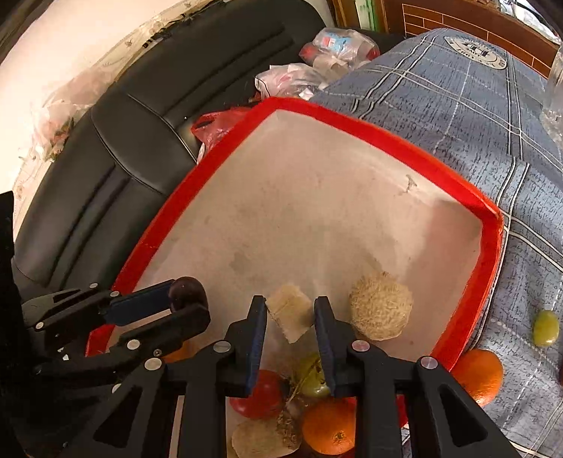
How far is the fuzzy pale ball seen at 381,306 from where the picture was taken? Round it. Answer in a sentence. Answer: The fuzzy pale ball seen at 381,306 sits 4 in from the camera.
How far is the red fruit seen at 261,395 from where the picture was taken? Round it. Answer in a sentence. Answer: The red fruit seen at 261,395 sits 4 in from the camera.
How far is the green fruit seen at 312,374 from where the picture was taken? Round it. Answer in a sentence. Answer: The green fruit seen at 312,374 sits 4 in from the camera.
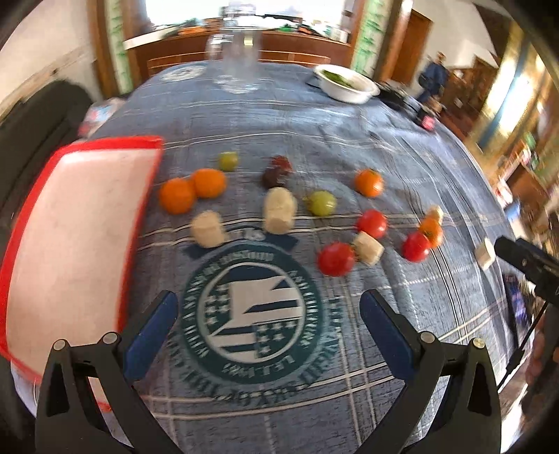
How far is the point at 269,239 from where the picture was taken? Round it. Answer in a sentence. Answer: The point at 269,239 sits 8 in from the camera.
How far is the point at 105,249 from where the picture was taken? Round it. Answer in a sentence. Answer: The point at 105,249 sits 7 in from the camera.
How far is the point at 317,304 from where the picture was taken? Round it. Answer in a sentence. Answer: The point at 317,304 sits 7 in from the camera.
